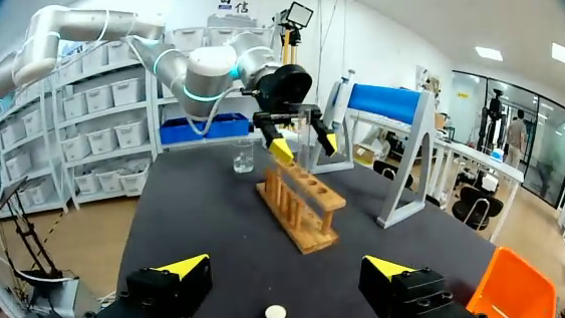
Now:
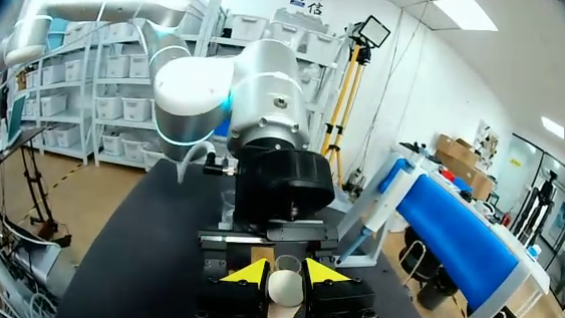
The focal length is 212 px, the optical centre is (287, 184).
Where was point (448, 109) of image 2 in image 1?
[382, 65]
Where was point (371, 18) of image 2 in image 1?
[294, 4]
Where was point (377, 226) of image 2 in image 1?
[340, 119]
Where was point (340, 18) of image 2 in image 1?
[266, 10]
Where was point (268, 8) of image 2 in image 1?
[200, 18]
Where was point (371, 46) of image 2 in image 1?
[299, 28]
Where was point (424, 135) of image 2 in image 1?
hidden
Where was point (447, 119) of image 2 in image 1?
[384, 73]
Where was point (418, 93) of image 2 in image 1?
[351, 58]
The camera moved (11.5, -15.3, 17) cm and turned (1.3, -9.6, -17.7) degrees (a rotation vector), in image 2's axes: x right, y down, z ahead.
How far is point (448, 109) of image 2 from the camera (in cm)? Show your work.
Same point in image 1: (382, 65)
Lens distortion: too large to triangulate
Depth by eye ≈ 246.8 cm
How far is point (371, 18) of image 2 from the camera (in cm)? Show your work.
Same point in image 1: (294, 4)
Lens distortion: too large to triangulate
Depth by eye ≈ 111.0 cm
